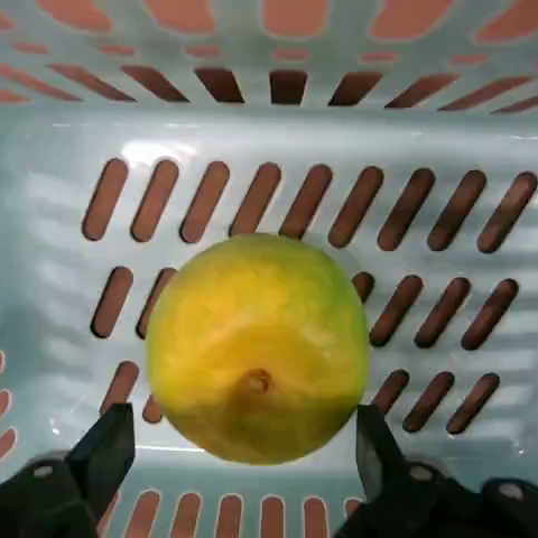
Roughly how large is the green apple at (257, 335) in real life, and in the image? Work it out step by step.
Physical span ≈ 7.8 cm
Edges: (257, 233), (257, 464)
Apparent span = 464 - 233 = 231 px
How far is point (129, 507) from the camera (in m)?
0.197
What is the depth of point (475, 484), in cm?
21.1
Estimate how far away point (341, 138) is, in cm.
18.0
